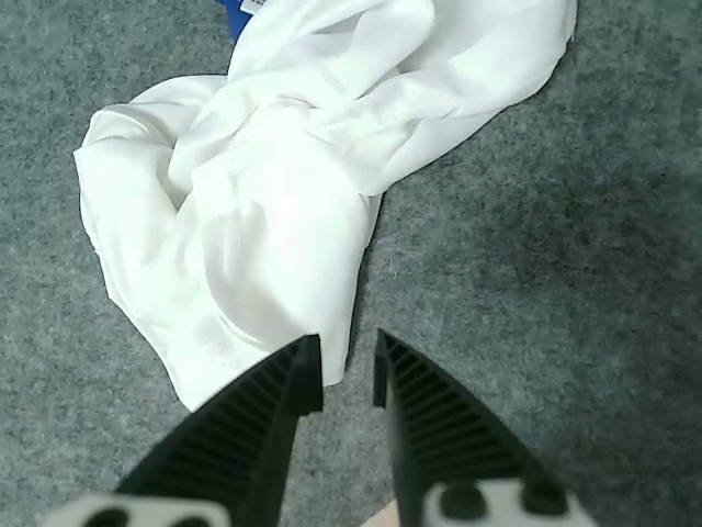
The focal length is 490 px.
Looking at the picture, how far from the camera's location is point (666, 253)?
217mm

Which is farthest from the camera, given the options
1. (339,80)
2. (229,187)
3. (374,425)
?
(374,425)

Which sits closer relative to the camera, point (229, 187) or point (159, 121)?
point (229, 187)

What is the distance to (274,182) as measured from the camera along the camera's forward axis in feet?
0.677

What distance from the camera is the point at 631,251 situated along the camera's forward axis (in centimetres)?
22.0

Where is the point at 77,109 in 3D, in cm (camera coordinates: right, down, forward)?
(-14.4, -8.3, 26.4)

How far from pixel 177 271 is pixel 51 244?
0.105 m

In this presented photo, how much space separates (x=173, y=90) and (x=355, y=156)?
108 mm

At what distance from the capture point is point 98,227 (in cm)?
21.8

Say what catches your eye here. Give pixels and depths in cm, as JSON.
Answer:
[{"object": "white shirt", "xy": [275, 219], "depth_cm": 20.9}]

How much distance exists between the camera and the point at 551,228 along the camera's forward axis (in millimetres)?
225

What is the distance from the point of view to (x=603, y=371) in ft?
0.721

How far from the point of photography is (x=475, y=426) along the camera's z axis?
0.311 ft

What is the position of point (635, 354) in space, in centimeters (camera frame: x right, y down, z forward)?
(12.6, 3.9, 21.8)

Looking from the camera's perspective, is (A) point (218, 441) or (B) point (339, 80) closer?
(A) point (218, 441)

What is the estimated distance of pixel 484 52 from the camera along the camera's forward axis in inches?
7.96

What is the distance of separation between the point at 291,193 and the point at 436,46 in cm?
8.7

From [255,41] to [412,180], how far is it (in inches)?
3.62
